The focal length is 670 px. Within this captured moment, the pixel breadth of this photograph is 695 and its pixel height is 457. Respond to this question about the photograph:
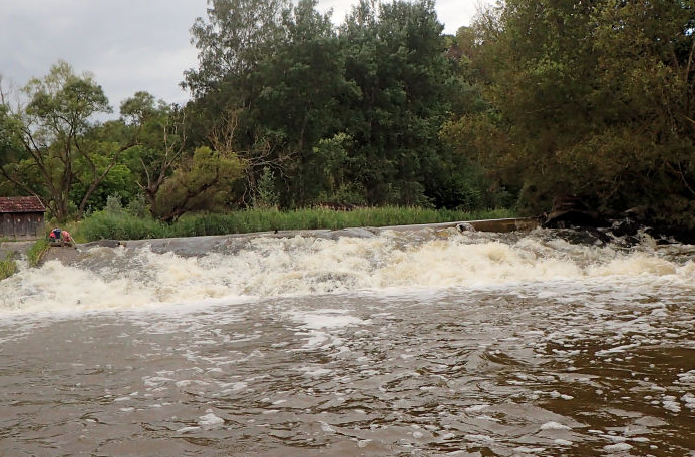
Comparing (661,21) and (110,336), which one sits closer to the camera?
(110,336)

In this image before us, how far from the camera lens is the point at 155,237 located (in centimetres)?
1652

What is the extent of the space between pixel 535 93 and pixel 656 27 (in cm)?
296

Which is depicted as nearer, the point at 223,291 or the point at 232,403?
the point at 232,403

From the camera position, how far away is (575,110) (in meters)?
17.2

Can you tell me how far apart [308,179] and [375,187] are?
11.6 feet

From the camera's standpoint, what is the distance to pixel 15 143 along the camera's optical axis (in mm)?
23642

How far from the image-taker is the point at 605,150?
1584 cm

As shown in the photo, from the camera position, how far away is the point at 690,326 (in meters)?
6.35

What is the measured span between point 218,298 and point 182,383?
5.79 m

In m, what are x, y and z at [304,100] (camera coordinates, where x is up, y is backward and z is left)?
(5.47, -29.34, 1.88)

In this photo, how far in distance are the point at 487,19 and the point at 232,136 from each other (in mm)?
10489

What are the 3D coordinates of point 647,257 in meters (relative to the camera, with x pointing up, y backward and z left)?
(-0.56, -12.81, -5.66)

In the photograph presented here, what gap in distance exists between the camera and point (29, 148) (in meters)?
22.7

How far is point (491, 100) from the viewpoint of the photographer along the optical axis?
18642mm

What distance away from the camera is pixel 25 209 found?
31.2 meters

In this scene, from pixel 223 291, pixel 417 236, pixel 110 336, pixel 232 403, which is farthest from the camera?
pixel 417 236

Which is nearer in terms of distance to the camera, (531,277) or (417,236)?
(531,277)

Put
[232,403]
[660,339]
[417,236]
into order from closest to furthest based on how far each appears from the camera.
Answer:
1. [232,403]
2. [660,339]
3. [417,236]

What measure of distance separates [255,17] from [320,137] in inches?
235

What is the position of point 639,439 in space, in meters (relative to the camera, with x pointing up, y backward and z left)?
(-1.06, -3.32, -1.46)

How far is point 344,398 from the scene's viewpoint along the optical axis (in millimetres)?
4322

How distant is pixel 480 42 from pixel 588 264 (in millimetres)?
11248
